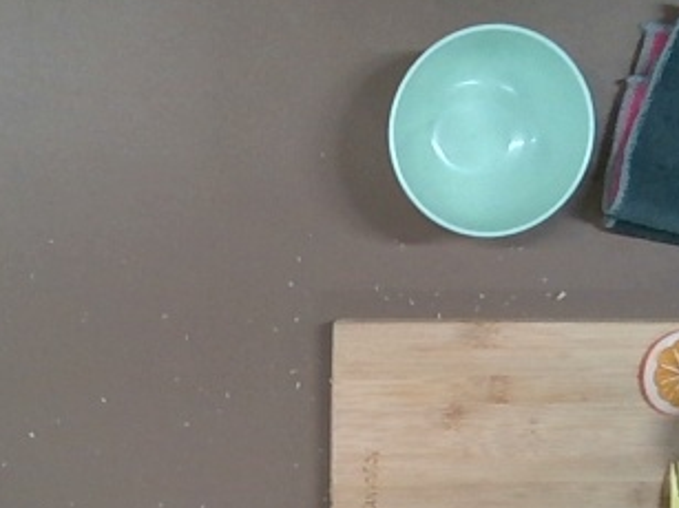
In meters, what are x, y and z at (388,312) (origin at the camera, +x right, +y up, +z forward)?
(0.032, -0.040, 0.567)

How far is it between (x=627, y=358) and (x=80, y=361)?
0.360m

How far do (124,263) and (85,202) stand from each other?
0.046 metres

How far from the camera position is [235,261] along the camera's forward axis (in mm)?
559

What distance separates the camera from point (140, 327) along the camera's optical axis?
558mm

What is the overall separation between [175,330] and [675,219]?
327 millimetres

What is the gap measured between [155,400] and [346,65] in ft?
0.819

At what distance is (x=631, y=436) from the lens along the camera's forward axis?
568mm

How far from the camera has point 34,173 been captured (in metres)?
0.546

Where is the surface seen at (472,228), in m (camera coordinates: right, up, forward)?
(0.078, 0.014, 0.514)

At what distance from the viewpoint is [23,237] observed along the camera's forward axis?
549mm

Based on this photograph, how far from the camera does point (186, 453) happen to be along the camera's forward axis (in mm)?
567

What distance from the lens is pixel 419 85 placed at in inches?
20.50

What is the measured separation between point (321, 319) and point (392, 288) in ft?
0.166

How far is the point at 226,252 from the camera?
558 millimetres

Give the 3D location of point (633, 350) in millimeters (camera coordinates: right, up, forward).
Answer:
(192, -64, 564)

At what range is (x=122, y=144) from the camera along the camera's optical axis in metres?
0.548

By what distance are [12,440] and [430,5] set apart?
392mm
